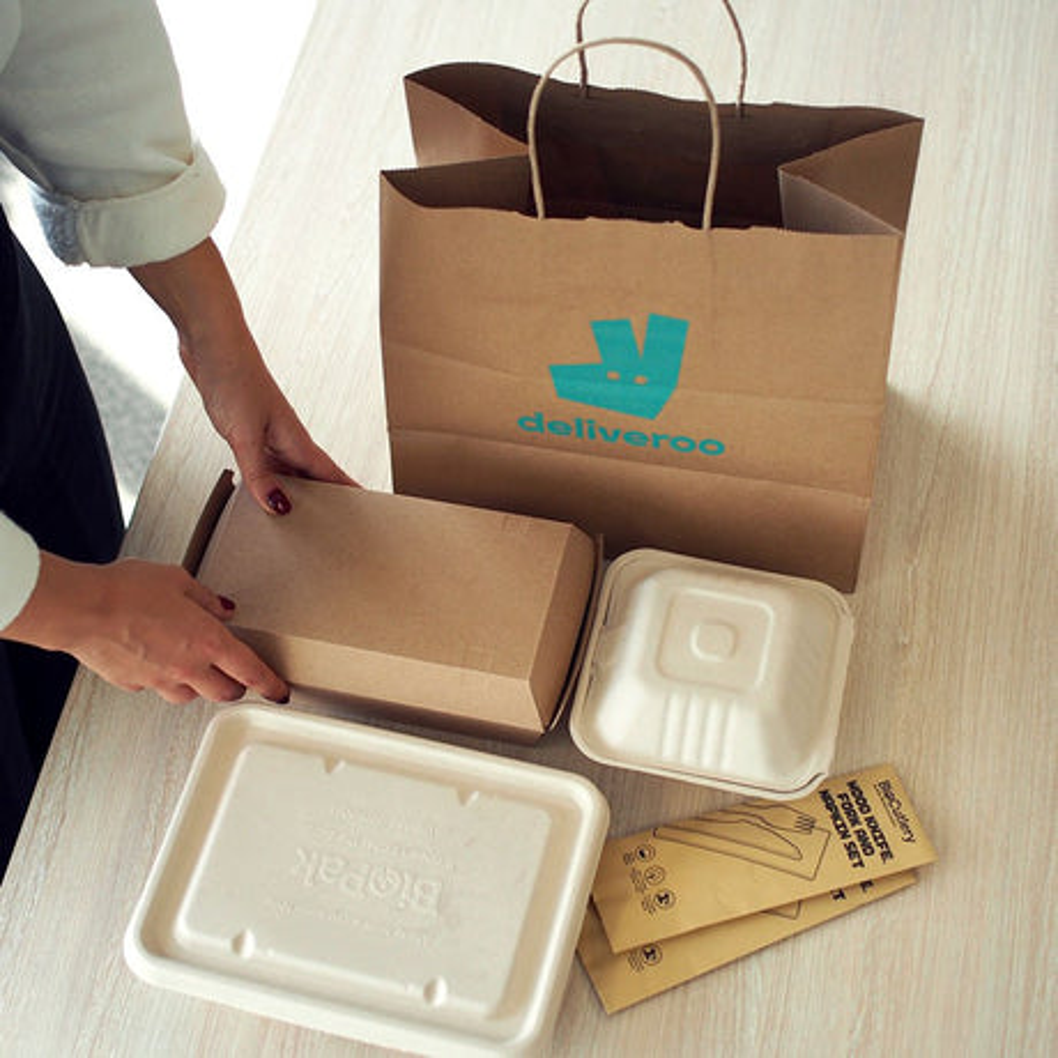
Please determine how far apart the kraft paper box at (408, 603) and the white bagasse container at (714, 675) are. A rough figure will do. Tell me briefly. Just about 168 mm.
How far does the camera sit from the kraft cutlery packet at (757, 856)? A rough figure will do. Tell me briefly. About 1118 mm from the camera.
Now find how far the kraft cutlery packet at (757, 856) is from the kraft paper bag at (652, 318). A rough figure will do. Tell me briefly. Somewhere around 294 mm.
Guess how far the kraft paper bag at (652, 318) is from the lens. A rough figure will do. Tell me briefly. Estimated at 1073 mm.
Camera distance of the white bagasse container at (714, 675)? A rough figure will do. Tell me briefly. 1112 mm or so.
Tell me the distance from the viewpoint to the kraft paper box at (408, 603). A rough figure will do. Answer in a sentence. It's roughly 1115 mm from the lens.
